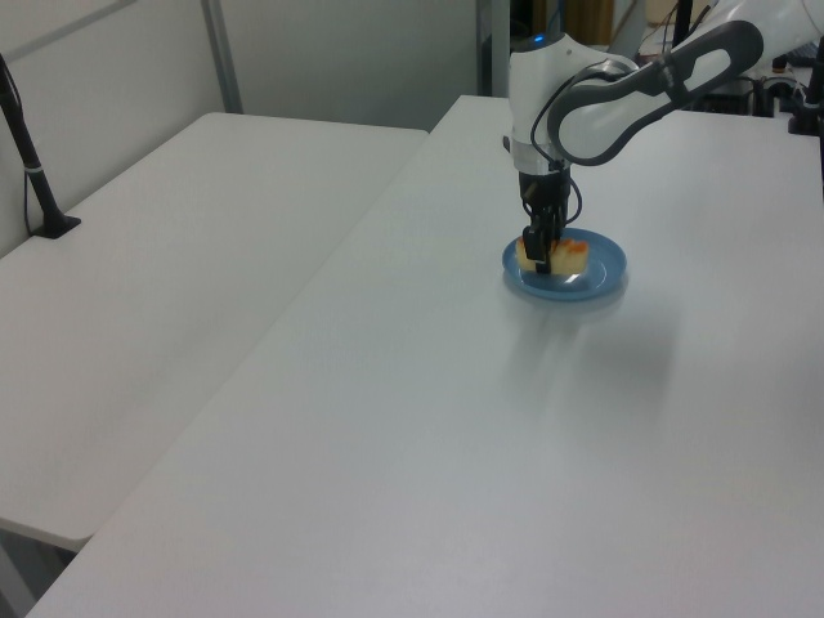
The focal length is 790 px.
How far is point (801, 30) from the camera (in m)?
0.865
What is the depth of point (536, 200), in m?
1.141
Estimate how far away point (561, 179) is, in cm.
112.4
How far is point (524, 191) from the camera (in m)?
1.148
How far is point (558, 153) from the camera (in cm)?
109.0
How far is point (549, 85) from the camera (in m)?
1.031
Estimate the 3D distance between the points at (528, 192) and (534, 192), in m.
0.011
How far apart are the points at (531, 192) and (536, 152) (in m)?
0.070
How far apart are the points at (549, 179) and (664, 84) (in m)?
0.246
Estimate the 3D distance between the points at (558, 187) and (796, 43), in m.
0.354
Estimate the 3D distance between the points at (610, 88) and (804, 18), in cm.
21.3
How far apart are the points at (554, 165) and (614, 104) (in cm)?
17.7
